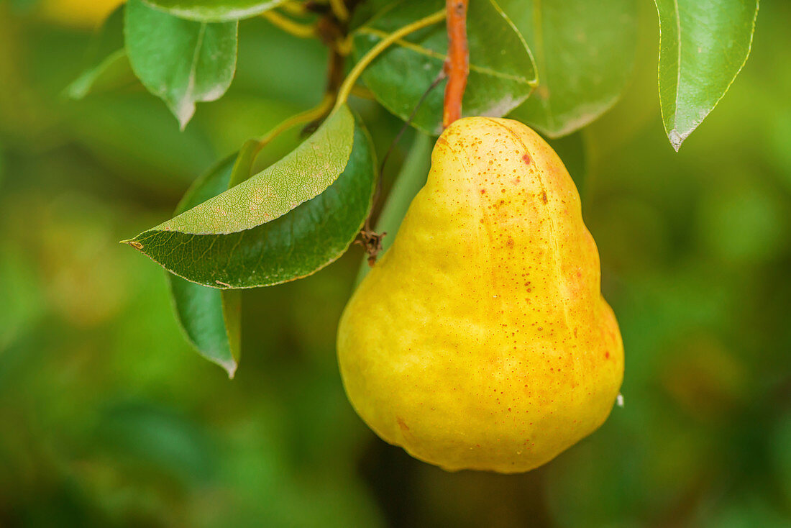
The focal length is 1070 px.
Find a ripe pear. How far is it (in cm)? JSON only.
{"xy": [485, 312], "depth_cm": 27.4}
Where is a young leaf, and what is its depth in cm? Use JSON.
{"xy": [262, 218], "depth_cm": 26.3}
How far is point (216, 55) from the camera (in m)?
0.309
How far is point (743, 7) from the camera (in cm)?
28.0
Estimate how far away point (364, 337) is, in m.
0.285
